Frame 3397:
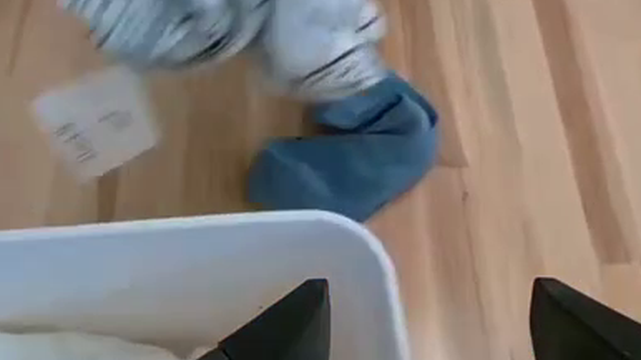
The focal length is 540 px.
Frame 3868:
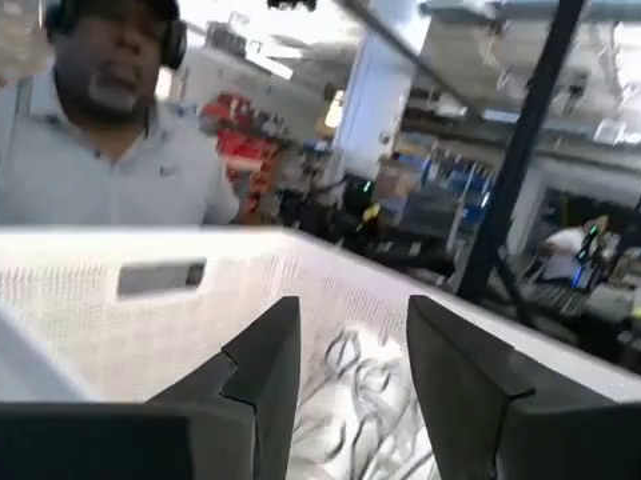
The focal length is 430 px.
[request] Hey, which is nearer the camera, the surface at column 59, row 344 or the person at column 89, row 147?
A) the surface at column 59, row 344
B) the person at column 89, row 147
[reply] A) the surface at column 59, row 344
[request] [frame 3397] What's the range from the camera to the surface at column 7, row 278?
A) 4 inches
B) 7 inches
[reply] B) 7 inches
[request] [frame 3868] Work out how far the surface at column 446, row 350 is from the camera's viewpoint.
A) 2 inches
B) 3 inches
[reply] B) 3 inches
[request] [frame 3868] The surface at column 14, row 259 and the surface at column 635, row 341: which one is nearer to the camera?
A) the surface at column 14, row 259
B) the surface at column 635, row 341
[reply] A) the surface at column 14, row 259
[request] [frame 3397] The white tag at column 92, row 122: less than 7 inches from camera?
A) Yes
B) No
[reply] B) No
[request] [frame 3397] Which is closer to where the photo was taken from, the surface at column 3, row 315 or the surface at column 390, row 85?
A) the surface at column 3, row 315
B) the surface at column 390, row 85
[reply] A) the surface at column 3, row 315
